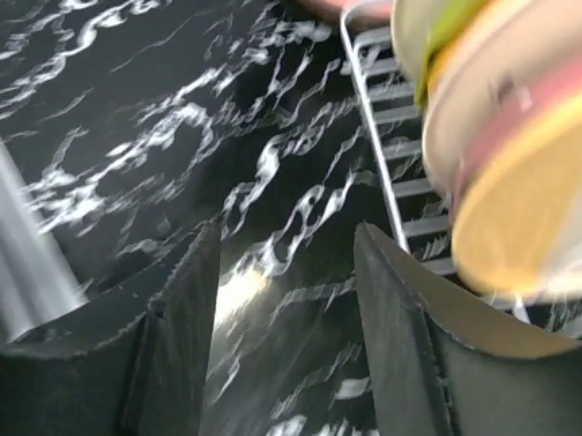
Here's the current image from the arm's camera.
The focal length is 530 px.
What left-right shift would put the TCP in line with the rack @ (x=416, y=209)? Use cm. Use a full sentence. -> Measured sideways from the fingers, the position of the rack @ (x=416, y=209) is 9.4 centimeters to the right.
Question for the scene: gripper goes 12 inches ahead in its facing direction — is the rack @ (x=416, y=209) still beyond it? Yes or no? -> No
